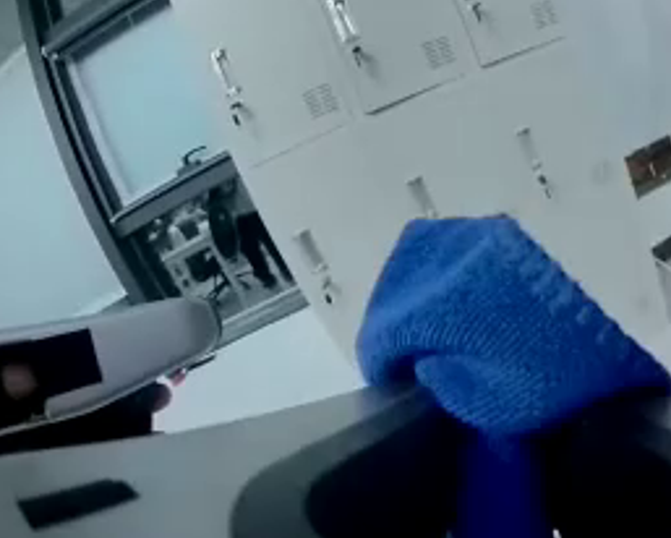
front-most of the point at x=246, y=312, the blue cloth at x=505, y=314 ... blue cloth at x=505, y=314
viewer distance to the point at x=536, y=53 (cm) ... 76.9
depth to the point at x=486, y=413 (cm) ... 8.0
